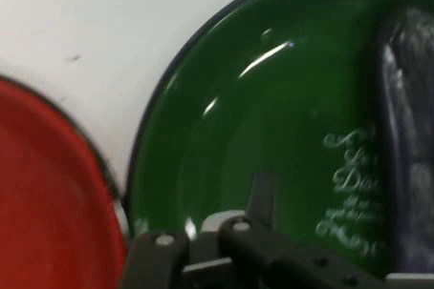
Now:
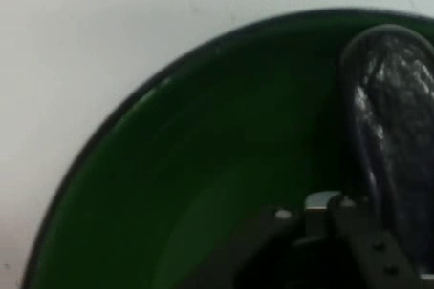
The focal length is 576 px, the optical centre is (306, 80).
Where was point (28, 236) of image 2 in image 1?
[128, 137]
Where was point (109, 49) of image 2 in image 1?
out of view
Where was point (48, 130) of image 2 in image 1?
[136, 60]
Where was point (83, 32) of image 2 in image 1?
out of view
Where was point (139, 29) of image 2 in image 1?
out of view
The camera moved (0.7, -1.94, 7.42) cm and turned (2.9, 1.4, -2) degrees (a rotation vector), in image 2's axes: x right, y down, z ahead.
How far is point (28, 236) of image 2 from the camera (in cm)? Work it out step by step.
Match in image 1: (128, 137)
Lens distortion: small
Corrected for the turn = (128, 137) rotated by (-2.9, -1.4, 2) degrees = (109, 161)
Disparity in x = 109 - 28 = 81 px
Pixels from centre = 109 - 306 = -197 px
Depth = (focal length · move right - pixels from centre · move ahead) / disparity = (576 · 0.7 - (-197) · 7.42) / 81 = (403.2 - (-1461.74)) / 81 = 1864.94 / 81 = 23.0 cm
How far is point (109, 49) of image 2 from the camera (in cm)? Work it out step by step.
Match in image 1: out of view, so can't triangulate
Estimated depth ≈ 26.1 cm
